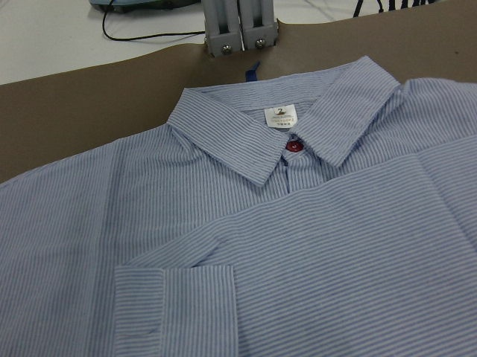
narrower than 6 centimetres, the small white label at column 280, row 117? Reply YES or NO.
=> YES
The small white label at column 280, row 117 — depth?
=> Approximately 29 centimetres
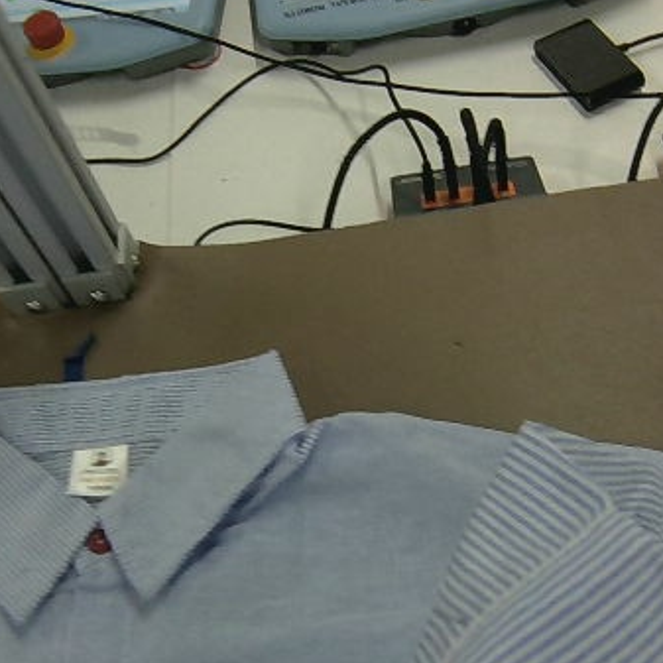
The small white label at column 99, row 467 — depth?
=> Approximately 41 centimetres
